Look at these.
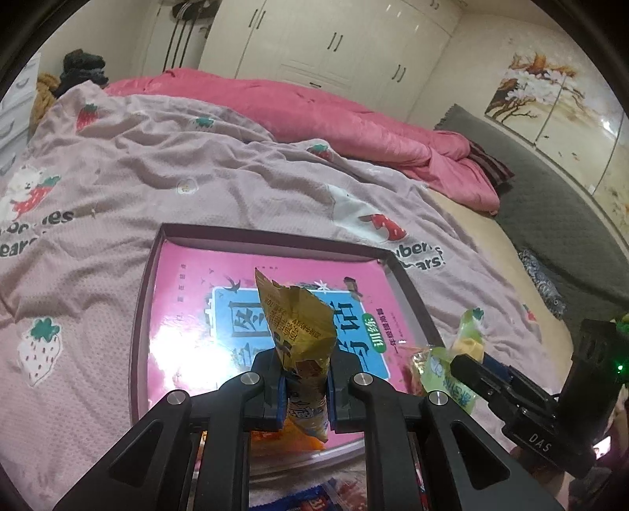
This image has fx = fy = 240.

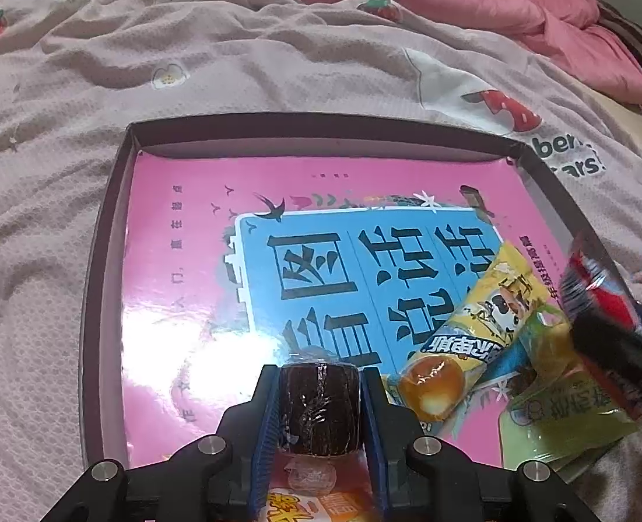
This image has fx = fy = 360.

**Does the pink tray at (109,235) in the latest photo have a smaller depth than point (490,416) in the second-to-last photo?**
Yep.

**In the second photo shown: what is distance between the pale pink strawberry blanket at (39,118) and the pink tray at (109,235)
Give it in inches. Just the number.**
5.9

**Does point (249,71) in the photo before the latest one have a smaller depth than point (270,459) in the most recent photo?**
Nope.

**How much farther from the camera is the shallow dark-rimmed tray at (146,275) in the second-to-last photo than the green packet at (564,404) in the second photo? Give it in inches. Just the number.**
1.3

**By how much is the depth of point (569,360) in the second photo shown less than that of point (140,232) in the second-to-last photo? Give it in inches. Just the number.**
3.0

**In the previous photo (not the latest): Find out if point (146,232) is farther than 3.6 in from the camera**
Yep.

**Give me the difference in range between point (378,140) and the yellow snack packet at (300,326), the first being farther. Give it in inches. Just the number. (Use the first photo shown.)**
24.2

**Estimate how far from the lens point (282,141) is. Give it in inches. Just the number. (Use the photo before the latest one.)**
21.0

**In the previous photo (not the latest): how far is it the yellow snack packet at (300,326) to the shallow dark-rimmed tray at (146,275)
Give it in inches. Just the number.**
6.5

